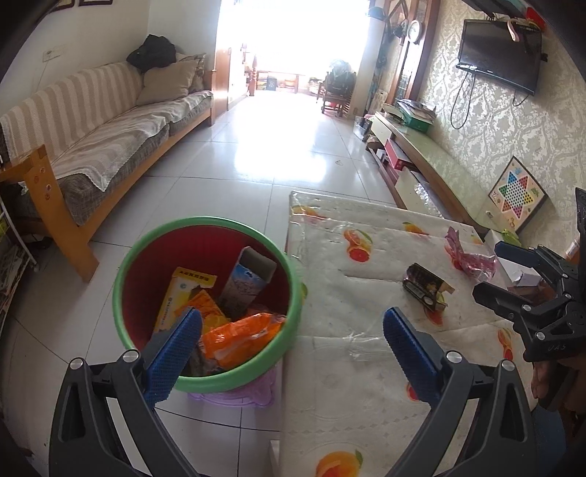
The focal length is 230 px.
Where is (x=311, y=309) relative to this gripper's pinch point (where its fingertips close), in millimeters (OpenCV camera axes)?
(24, 46, 152)

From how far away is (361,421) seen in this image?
189mm

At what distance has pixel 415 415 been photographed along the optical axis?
19.0 cm

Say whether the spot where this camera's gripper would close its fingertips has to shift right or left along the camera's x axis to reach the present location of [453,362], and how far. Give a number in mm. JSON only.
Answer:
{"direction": "right", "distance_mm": 58}

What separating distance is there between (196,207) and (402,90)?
2205 mm

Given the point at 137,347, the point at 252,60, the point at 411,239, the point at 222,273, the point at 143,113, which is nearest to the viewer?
the point at 137,347

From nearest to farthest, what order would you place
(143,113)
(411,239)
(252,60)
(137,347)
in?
(137,347) < (411,239) < (143,113) < (252,60)

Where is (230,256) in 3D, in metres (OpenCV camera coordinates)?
(-0.101, 0.015, 0.351)

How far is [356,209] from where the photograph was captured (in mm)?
451

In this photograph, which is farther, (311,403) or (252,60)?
(252,60)

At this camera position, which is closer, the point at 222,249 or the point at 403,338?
the point at 403,338

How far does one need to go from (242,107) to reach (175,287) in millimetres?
2986

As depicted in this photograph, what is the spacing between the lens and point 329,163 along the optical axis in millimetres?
1592

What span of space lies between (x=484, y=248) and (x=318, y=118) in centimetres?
265.8

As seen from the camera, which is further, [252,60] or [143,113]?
[252,60]

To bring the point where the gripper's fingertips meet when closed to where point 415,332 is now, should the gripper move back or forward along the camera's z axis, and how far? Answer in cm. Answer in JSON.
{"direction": "back", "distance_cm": 4.9}

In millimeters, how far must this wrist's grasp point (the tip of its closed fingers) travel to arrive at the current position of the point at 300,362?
141

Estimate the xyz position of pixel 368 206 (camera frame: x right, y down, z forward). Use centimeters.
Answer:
(16.2, -8.8, 46.7)

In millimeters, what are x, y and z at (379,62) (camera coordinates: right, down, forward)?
(1155, -2471, 2085)

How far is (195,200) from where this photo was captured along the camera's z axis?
1.085 meters

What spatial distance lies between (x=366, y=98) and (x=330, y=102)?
21.45 inches

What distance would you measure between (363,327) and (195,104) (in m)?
1.836

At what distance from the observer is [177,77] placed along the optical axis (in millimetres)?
1252

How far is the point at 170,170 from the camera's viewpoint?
126.1cm

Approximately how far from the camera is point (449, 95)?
1.102 m

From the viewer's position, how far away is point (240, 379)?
0.181 metres

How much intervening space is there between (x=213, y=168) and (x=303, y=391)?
140.1 centimetres
